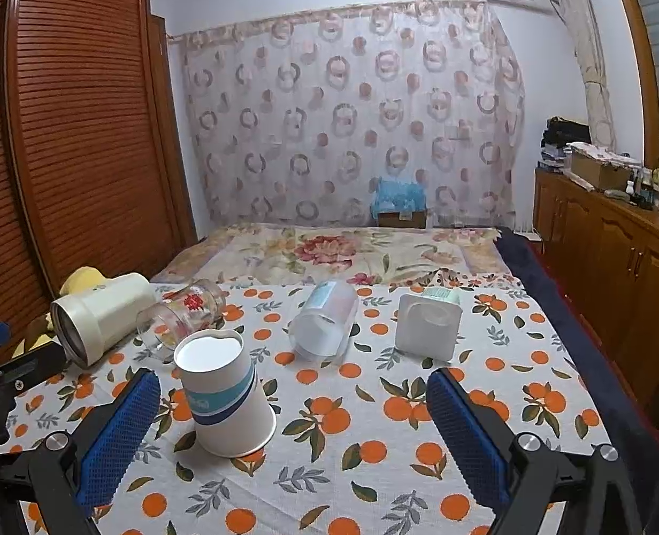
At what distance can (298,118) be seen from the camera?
2.043m

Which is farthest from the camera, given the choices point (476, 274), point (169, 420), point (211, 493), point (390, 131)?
point (390, 131)

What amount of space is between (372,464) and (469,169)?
6.943ft

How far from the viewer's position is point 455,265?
1.146 meters

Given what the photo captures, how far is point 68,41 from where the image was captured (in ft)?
2.111

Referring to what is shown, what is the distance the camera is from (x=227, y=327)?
39.2 cm

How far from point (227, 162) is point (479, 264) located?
1.847 metres

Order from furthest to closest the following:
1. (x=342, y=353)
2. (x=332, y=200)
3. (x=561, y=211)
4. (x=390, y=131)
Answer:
(x=332, y=200) > (x=390, y=131) > (x=561, y=211) > (x=342, y=353)

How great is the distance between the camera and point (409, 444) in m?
0.224

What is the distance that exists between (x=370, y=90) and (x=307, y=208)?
0.937m

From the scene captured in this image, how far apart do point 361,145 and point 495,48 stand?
118.8cm

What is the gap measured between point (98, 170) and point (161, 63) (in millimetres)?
1055

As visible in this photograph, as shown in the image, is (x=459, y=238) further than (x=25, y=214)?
Yes

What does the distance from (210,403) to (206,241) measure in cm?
133.4

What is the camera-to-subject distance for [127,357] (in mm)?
336

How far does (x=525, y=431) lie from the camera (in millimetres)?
215

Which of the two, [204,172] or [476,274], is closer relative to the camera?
[476,274]

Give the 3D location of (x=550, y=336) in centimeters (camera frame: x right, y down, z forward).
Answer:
(26.1, 7.6, 31.7)

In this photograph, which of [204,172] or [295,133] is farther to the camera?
[204,172]

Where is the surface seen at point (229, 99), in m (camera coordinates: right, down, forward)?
(-0.670, -1.198, 2.029)

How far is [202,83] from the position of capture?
6.533ft

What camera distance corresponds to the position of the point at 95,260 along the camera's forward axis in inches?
36.43

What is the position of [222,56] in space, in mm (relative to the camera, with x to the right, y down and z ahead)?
(-705, -1511, 1895)
